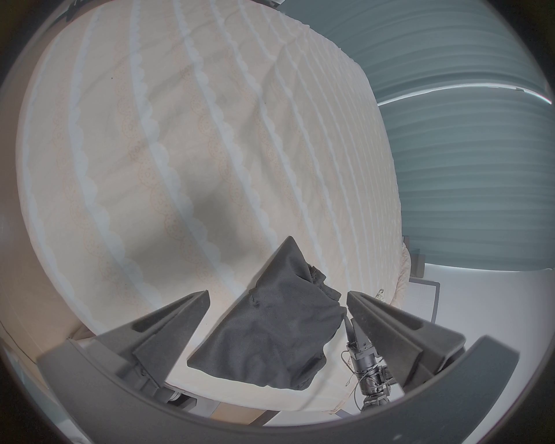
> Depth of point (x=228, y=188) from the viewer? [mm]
~161 mm
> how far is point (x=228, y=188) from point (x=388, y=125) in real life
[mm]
~1523 mm
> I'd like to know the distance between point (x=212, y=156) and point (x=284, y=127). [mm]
~129 mm
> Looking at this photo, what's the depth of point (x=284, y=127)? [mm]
~211 mm
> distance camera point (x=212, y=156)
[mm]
~147 mm
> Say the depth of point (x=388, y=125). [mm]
~963 mm
